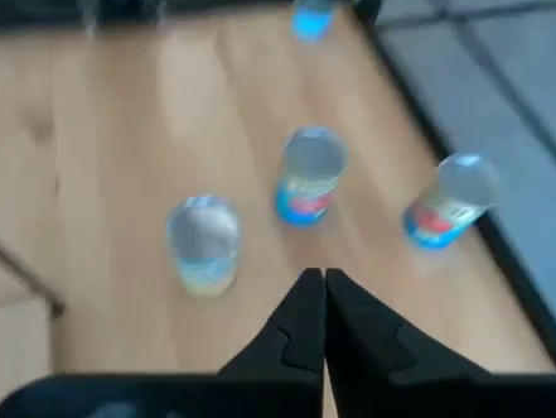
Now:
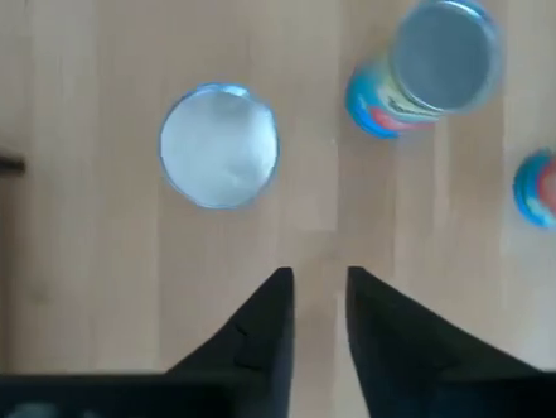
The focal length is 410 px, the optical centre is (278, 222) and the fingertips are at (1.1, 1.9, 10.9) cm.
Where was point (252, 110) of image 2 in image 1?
[216, 206]
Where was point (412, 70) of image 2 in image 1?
[301, 164]
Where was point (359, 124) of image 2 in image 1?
[290, 222]
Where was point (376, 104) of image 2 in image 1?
[292, 196]
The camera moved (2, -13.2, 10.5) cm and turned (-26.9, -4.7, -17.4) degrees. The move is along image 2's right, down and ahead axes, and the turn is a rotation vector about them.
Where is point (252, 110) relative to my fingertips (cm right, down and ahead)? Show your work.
In image 1: (216, 206)
Lens distortion: small
Without the rotation = (216, 206) rotated by (26.9, 4.7, 17.4) degrees = (284, -19)
Parallax in y = -19 − 110 = -129 px
Pixels from centre = -19 − 222 = -241 px
Depth = (focal length × move down − pixels from centre × move ahead) ÷ parallax = (410 × (-13.2) − (-241) × 10.5) ÷ (-129) = (-5412 − (-2530.5)) ÷ (-129) = -2881.5 ÷ (-129) = 22.3 cm
Right of the camera = (x − centre x) × depth ÷ focal length = (252 − 278) × 22.3 ÷ 410 = -1.4 cm
Down from the camera = (y − centre y) × depth ÷ focal length = (110 − 222) × 22.3 ÷ 410 = -6.1 cm
From the fingertips = (right, down, depth) − fingertips = (-1.4, -6.1, 22.3) − (1.1, 1.9, 10.9) = (-2.5, -8.0, 11.4) cm
Between the fingers? no
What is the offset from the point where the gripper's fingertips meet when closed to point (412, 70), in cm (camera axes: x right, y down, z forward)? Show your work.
In image 1: (301, 164)
Lens distortion: small
Without the rotation = (301, 164) rotated by (26.9, 4.7, 17.4) degrees = (397, -44)
Parallax in y = -44 − 70 = -114 px
Pixels from centre = -44 − 222 = -266 px
Depth = (focal length × move down − pixels from centre × move ahead) ÷ parallax = (410 × (-13.2) − (-266) × 10.5) ÷ (-114) = (-5412 − (-2793)) ÷ (-114) = -2619 ÷ (-114) = 23.0 cm
Right of the camera = (x − centre x) × depth ÷ focal length = (412 − 278) × 23.0 ÷ 410 = 7.5 cm
Down from the camera = (y − centre y) × depth ÷ focal length = (70 − 222) × 23.0 ÷ 410 = -8.5 cm
From the fingertips = (right, down, depth) − fingertips = (7.5, -8.5, 23.0) − (1.1, 1.9, 10.9) = (6.4, -10.4, 12.1) cm
Between the fingers? no
